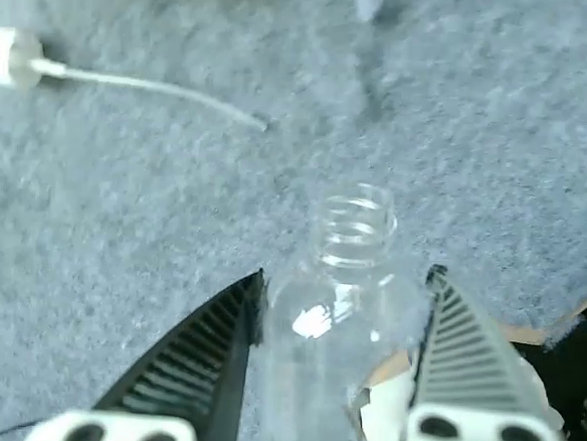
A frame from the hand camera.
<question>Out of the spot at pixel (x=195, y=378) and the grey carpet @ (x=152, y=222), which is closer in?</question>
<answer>Pretty sure it's the spot at pixel (x=195, y=378).</answer>
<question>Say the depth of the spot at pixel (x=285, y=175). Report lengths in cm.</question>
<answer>Roughly 21.4cm.</answer>
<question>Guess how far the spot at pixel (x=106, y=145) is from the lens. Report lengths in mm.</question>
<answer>The spot at pixel (x=106, y=145) sits about 215mm away.</answer>
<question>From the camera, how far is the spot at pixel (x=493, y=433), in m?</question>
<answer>0.072m from the camera.</answer>
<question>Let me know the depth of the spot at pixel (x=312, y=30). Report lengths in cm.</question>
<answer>The spot at pixel (x=312, y=30) sits about 18.9cm away.</answer>
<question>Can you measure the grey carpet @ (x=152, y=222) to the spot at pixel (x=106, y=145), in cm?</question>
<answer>My estimate is 4.3cm.</answer>
